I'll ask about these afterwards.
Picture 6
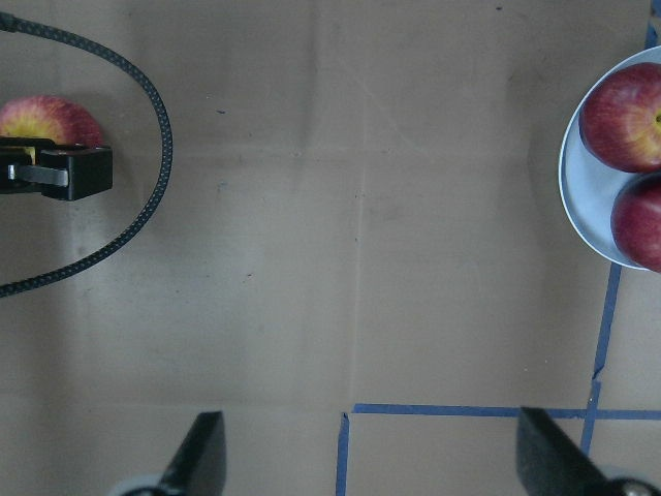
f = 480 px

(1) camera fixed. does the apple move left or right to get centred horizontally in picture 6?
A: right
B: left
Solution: B: left
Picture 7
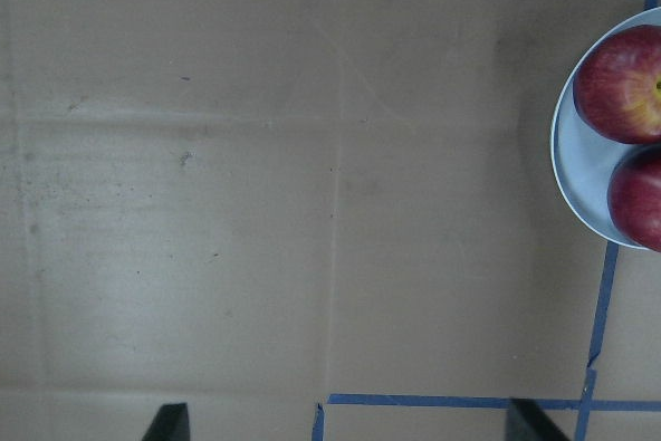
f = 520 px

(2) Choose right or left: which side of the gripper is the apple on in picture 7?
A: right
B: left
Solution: A: right
